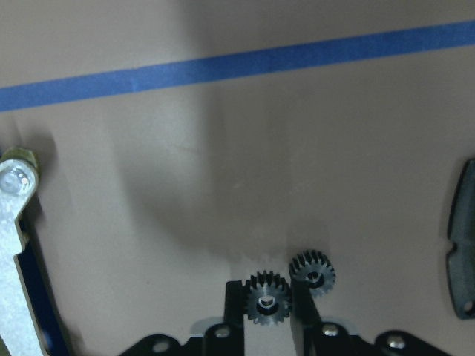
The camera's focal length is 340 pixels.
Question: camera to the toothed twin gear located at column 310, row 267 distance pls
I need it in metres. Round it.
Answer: 0.17 m.

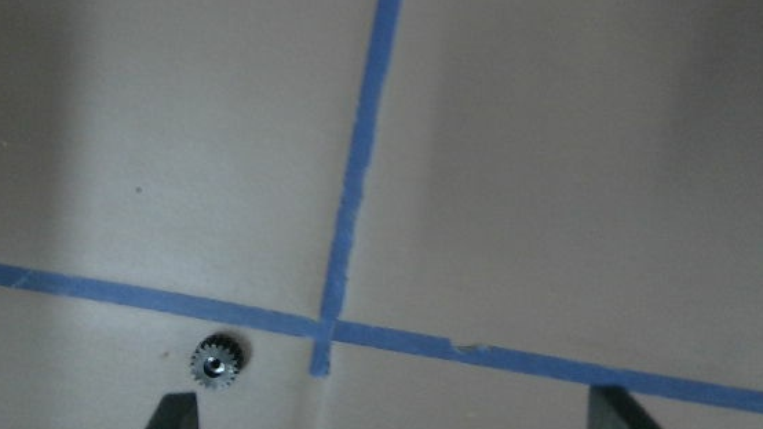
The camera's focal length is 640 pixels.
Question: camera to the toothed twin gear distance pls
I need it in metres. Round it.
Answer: 0.28 m.

